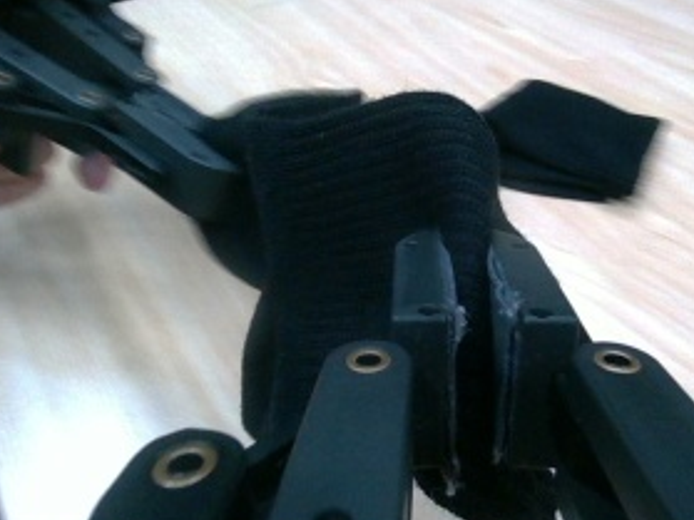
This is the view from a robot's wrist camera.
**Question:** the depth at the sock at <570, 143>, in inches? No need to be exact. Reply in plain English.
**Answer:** Seen from the camera, the sock at <570, 143> lies at a depth of 11 in.

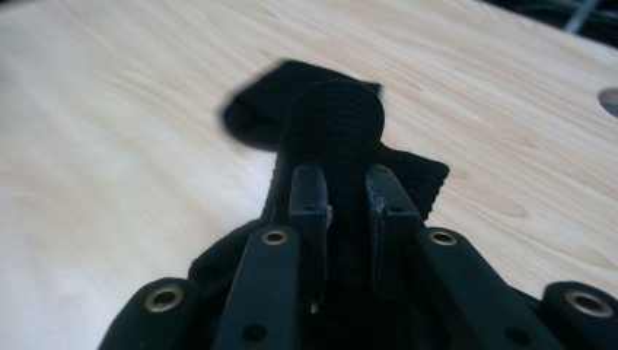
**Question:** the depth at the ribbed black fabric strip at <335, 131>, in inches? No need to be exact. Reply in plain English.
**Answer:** Seen from the camera, the ribbed black fabric strip at <335, 131> lies at a depth of 4 in.

